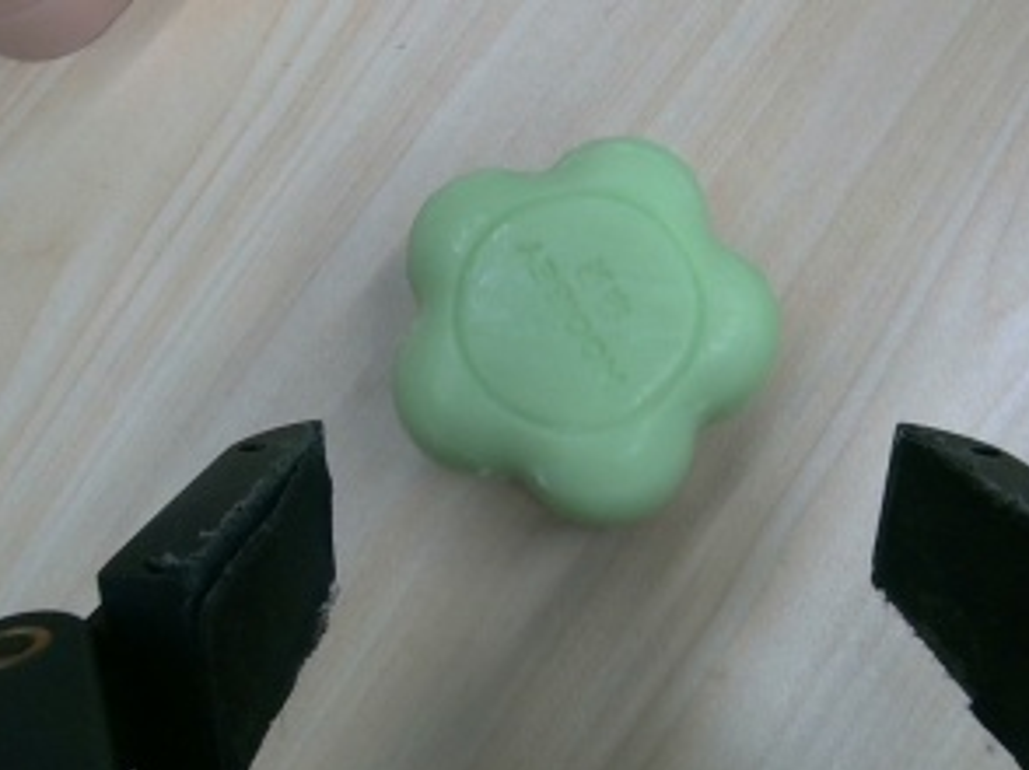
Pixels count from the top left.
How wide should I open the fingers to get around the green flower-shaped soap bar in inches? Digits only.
2.4

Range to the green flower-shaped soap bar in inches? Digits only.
4.6

